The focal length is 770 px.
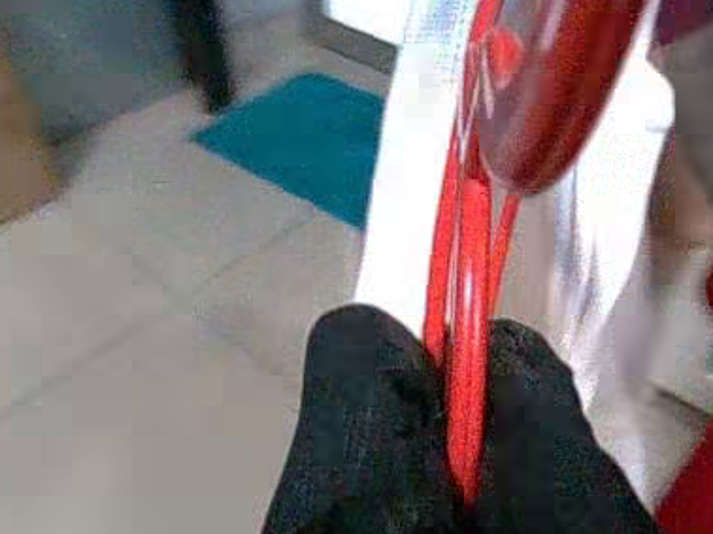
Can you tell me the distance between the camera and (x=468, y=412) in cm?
7.1

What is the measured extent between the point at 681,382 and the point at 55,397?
0.81 m

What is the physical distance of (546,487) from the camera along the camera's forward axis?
6.4 centimetres

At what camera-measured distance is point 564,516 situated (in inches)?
2.42

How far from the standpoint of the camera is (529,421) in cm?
7.0

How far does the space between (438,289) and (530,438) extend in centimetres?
2.3

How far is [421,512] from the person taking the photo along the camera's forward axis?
2.41 inches

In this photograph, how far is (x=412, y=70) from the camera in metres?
0.12

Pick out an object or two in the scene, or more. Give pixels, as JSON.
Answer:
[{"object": "thin red hanger", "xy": [472, 323]}]

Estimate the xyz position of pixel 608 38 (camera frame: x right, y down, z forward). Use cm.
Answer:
(2.1, -1.9, 6.2)

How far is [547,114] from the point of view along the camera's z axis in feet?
0.22

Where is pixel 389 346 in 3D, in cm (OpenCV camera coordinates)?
(0.3, 0.8, 7.9)

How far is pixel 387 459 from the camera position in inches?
2.56

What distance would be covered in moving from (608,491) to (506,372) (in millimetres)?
17
